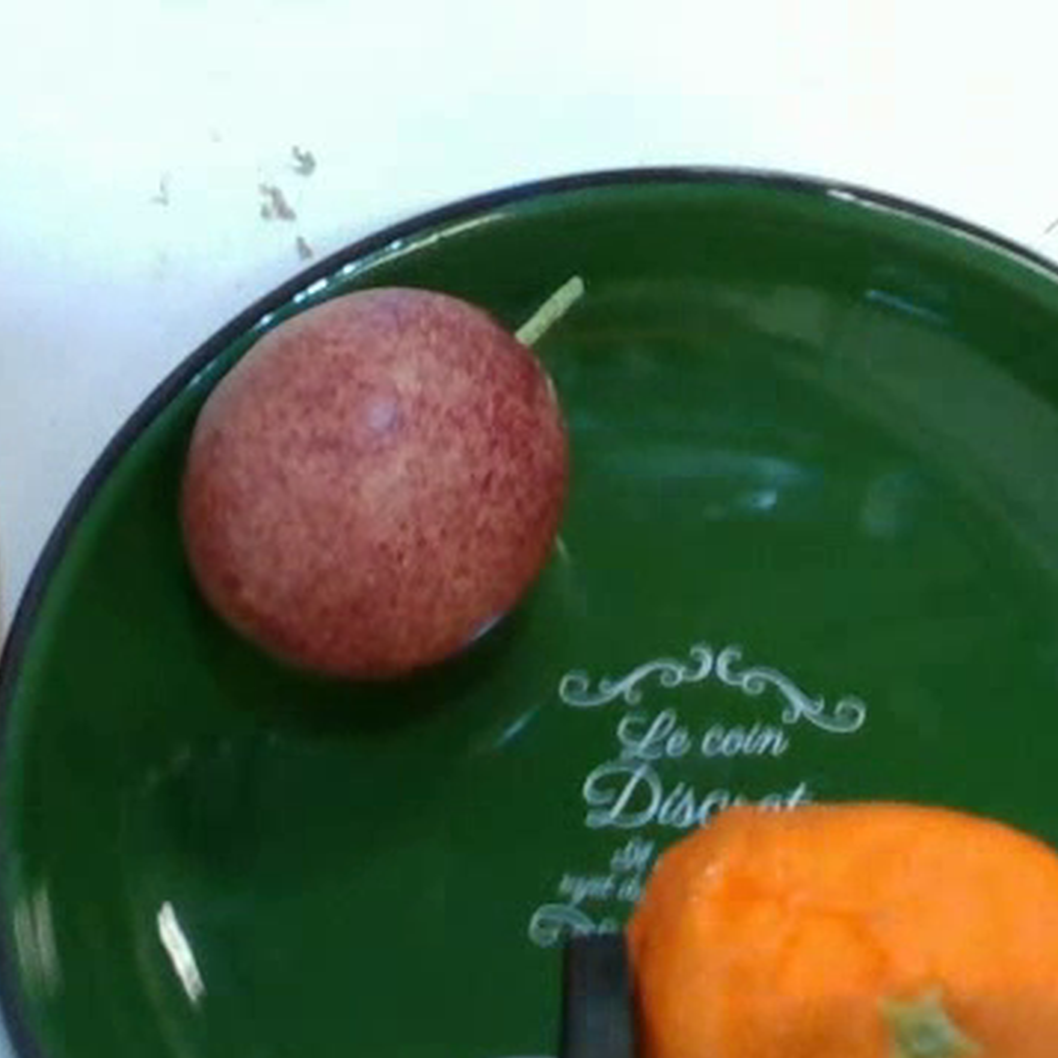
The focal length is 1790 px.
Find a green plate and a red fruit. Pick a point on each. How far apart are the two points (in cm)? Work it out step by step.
Green plate: at (926, 531), depth ≈ 32.3 cm
Red fruit: at (377, 451), depth ≈ 27.4 cm
Offset across the image ≈ 9.5 cm
Depth offset = 32.3 − 27.4 = 4.9 cm
Straight-line distance = √(offset across the image² + depth offset²) = √(9.5² + 4.9²) = 10.7 cm
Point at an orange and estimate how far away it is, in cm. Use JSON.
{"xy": [890, 1006], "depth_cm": 15.4}
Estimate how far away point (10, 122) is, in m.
0.366
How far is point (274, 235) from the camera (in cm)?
35.5
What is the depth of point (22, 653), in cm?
29.3
